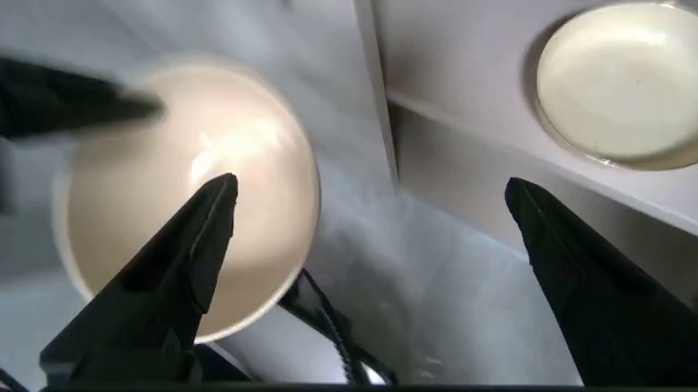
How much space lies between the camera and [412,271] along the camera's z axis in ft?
2.210

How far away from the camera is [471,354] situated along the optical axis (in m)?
0.622

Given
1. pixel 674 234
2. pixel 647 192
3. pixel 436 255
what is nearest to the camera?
pixel 647 192

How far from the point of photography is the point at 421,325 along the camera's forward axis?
65.0 centimetres

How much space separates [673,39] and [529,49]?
4.34 inches

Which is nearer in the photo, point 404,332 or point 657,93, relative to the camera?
point 657,93

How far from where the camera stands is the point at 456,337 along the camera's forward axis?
0.633m

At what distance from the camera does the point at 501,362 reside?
0.610m

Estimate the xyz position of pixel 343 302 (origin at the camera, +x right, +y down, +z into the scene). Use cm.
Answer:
(-0.7, 20.7, 68.7)

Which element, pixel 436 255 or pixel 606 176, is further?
pixel 436 255

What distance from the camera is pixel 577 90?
295 mm

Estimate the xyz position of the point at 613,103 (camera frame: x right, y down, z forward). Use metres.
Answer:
(0.216, -0.073, 0.287)

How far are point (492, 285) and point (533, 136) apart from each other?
42.1 cm

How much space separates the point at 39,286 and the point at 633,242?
3.147 feet

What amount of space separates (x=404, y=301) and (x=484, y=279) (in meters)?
0.151

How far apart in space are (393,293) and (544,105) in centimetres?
46.4

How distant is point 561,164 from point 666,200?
73 mm

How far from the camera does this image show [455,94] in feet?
1.028

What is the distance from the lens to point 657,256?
482 mm

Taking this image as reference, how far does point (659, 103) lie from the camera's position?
280mm

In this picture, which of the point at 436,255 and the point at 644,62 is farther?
the point at 436,255

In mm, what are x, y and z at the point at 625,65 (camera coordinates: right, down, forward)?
(230, -106, 293)

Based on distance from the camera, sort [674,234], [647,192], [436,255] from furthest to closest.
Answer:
[436,255] > [674,234] > [647,192]
